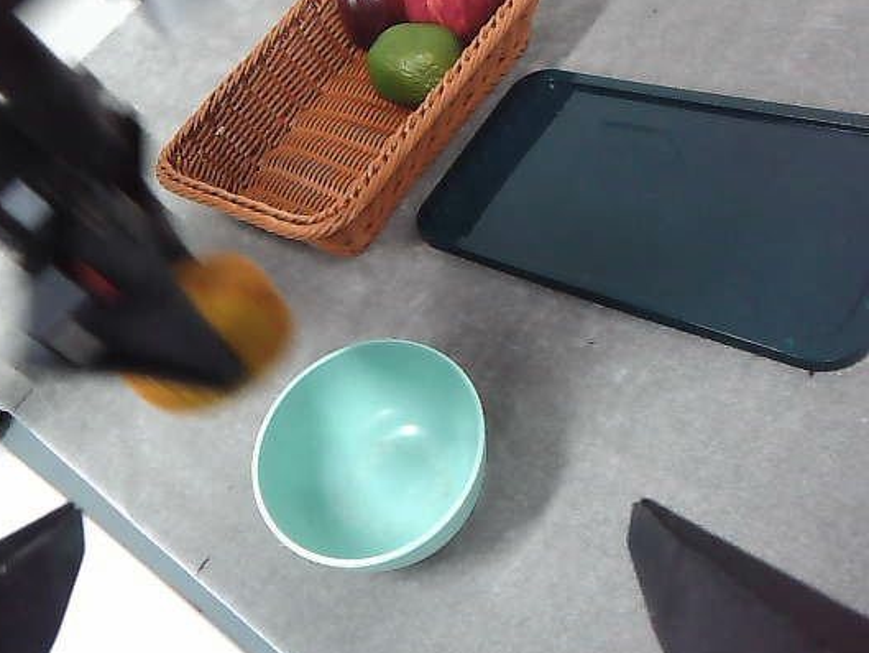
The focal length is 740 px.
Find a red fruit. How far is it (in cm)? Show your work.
Location: (370, 2)
Endpoints: (339, 6), (403, 4)
Span in the image = sqrt((403 - 339)**2 + (6 - 4)**2) = 64 px
Physical span ~ 5.0 cm
Distance from the camera = focal length * physical span / span in the image = 740 * 5.0 / 64 = 57.8 cm
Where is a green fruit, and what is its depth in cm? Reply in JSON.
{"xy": [411, 56], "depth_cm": 51.1}
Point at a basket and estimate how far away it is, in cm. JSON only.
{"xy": [294, 147], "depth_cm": 58.3}
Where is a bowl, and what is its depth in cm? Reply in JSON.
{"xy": [370, 446], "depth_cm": 41.7}
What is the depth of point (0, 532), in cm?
48.4
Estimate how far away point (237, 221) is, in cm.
57.4
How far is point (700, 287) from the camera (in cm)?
39.9
